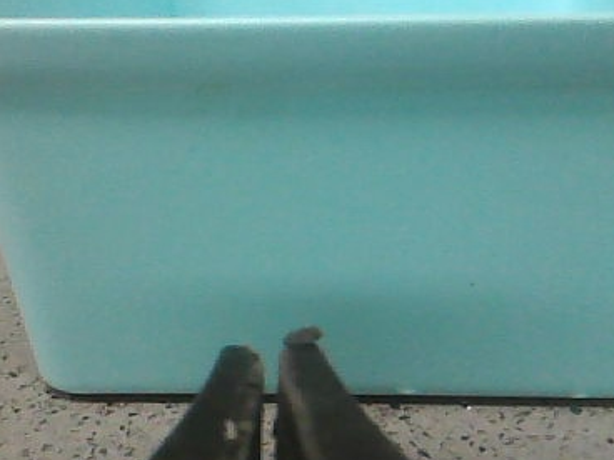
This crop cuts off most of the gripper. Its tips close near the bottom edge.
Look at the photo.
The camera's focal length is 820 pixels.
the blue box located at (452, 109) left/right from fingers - right: 38 millimetres
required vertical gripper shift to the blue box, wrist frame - up: 33 millimetres
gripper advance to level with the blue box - 62 millimetres
